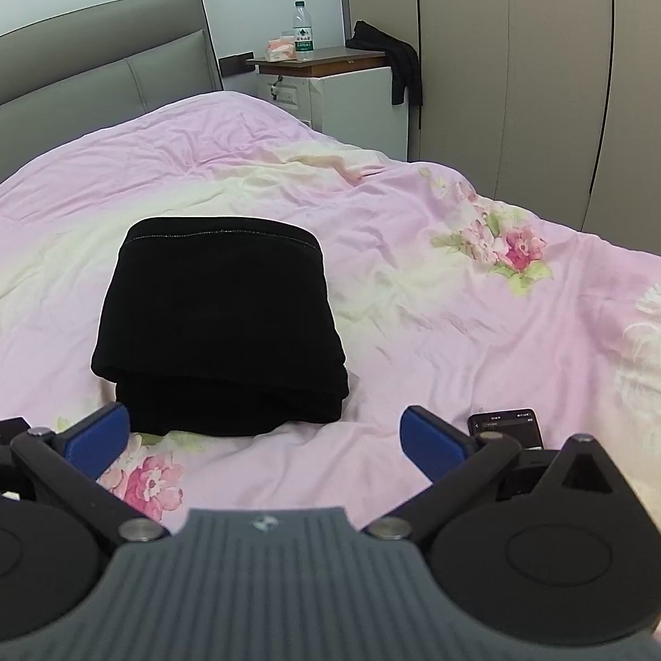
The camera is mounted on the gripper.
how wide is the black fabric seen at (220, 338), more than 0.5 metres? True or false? false
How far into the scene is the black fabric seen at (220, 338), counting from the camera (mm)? Around 356 millimetres.
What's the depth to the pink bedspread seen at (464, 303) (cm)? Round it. It's roughly 46 centimetres from the lens.
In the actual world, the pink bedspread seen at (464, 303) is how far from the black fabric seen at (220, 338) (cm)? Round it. Roughly 29 centimetres in a straight line.
